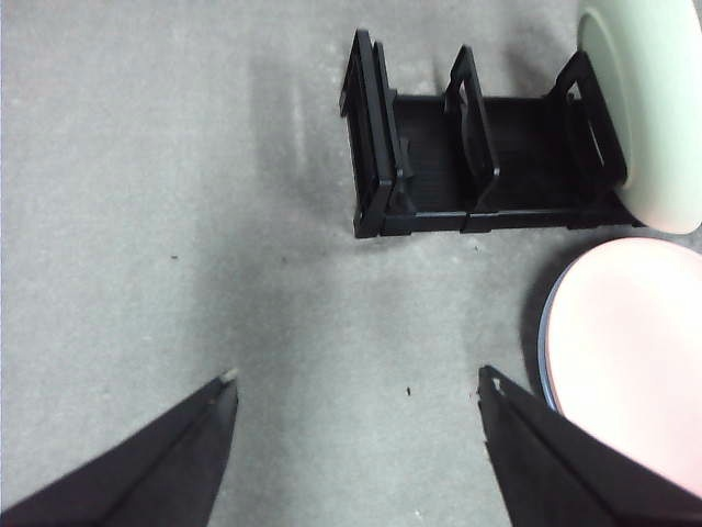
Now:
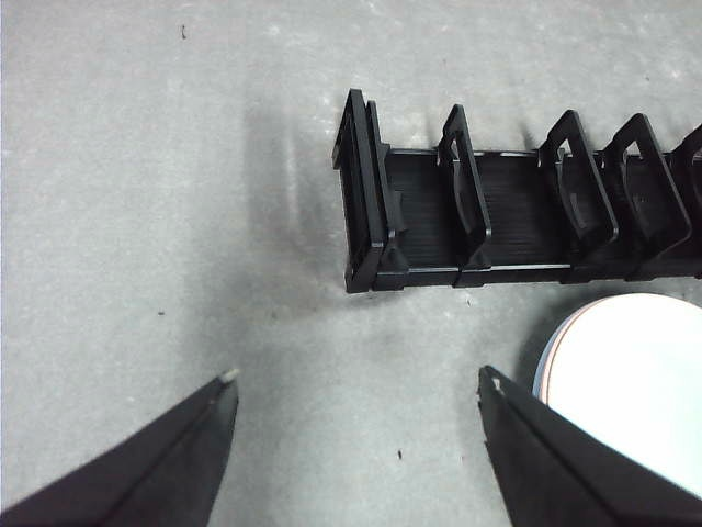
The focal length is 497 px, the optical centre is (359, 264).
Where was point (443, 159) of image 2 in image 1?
[451, 105]
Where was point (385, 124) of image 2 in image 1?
[392, 72]
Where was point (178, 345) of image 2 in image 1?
[191, 287]
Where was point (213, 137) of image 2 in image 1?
[219, 86]
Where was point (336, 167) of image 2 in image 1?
[343, 114]
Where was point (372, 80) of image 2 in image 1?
[379, 28]
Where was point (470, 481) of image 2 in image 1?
[477, 416]
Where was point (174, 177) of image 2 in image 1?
[183, 125]
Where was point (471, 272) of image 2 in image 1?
[478, 217]
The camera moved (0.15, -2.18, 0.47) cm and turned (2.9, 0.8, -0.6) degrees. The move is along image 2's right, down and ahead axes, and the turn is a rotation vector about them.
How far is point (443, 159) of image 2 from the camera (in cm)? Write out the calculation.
In image 1: (451, 105)
Lens distortion: small
With the camera's turn undone = (451, 105) rotated by (-2.9, -0.8, 0.6) degrees = (444, 134)
Parallax in y = 134 - 159 = -25 px
Pixels from centre = 134 - 264 = -130 px
Depth = (focal length * move down - pixels from centre * move ahead) / parallax = (497 * (-2.18) - (-130) * 0.47) / (-25) = (-1083.46 - (-61.1)) / (-25) = -1022.36 / (-25) = 40.9 cm
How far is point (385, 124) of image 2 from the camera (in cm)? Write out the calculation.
In image 1: (392, 72)
Lens distortion: small
With the camera's turn undone = (392, 72) rotated by (-2.9, -0.8, 0.6) degrees = (386, 101)
Parallax in y = 101 - 124 = -23 px
Pixels from centre = 101 - 264 = -163 px
Depth = (focal length * move down - pixels from centre * move ahead) / parallax = (497 * (-2.18) - (-163) * 0.47) / (-23) = (-1083.46 - (-76.61)) / (-23) = -1006.85 / (-23) = 43.8 cm
